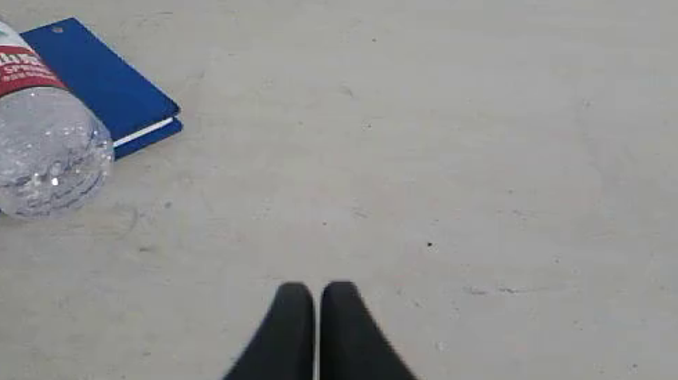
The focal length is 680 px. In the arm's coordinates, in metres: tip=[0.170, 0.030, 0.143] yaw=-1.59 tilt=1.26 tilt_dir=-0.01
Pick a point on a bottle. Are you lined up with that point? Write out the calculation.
Bottle: pixel (7, 102)
Where the gripper would land, going straight down: below the picture
Gap right in the picture: about -0.147 m
Gap up in the picture: about 0.191 m
Picture right, in the arm's axes = (cos(yaw), sin(yaw)) = (cos(-1.59), sin(-1.59)) = (-0.019, -1.000)
Picture up, in the arm's axes = (-sin(yaw), cos(yaw)) = (1.000, -0.019)
Move = gap right * picture right + gap up * picture up = -0.147 * (-0.019, -1.000) + 0.191 * (1.000, -0.019) = (0.194, 0.143) m
Target = tip + move = (0.170, 0.030) + (0.194, 0.143) = (0.364, 0.173) m
Length of the move = sqrt(0.194^2 + 0.143^2) = 0.241 m
Lined up (within 0.02 m)? 0.241 >= 0.02, so no
